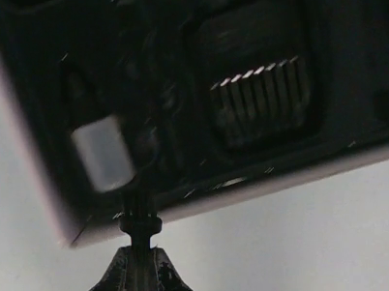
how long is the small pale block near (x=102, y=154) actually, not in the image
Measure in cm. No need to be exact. 3 centimetres
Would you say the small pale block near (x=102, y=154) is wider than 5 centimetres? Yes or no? no
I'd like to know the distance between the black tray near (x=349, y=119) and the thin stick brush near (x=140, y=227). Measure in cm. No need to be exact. 11 centimetres
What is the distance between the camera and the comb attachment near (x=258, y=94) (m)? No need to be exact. 0.18 metres
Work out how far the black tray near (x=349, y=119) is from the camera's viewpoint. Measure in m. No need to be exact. 0.18 metres
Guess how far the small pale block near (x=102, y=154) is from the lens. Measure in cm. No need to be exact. 19 centimetres
